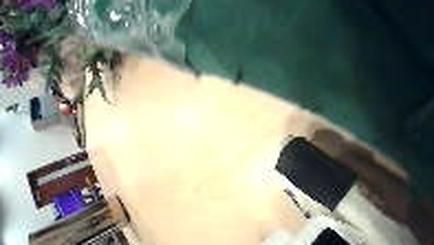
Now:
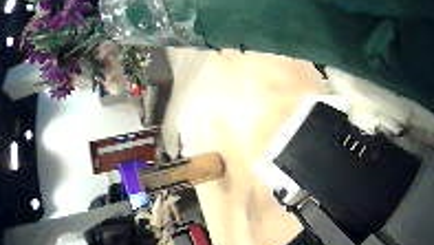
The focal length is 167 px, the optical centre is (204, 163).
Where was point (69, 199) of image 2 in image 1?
[17, 241]
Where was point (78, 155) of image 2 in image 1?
[18, 190]
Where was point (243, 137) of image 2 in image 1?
[126, 184]
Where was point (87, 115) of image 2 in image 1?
[21, 145]
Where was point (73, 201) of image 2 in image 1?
[21, 243]
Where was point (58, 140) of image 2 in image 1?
out of view
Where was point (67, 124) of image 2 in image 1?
[3, 157]
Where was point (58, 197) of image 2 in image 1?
[7, 239]
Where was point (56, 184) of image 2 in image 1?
[2, 225]
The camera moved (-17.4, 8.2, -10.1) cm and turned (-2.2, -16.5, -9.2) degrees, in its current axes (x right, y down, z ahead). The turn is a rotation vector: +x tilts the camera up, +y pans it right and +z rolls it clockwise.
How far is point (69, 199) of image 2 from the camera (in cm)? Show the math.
Same point in image 1: (17, 241)
Lens distortion: too large to triangulate
Depth: about 325.0 cm
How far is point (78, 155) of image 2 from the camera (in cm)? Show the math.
Same point in image 1: (18, 190)
Lens distortion: too large to triangulate
Depth: about 351.4 cm
